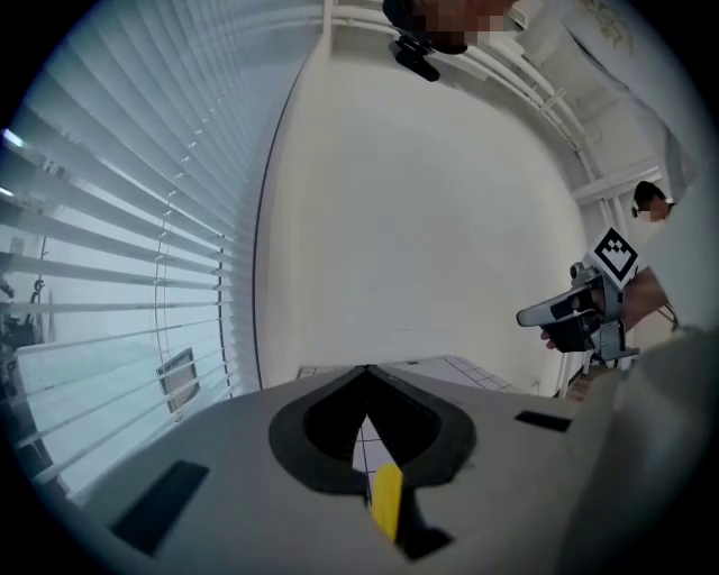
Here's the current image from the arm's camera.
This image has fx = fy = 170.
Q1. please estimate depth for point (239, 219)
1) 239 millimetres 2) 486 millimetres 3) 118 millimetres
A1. 1)

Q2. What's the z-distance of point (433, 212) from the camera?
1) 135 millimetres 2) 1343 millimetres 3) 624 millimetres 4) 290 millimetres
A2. 3)

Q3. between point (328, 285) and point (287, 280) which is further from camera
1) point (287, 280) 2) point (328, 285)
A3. 2)

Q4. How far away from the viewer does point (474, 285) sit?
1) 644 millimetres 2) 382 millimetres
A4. 1)

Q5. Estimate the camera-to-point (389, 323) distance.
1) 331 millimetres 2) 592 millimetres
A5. 2)

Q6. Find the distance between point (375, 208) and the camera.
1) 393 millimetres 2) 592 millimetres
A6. 2)

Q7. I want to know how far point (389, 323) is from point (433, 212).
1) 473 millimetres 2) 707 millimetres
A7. 1)

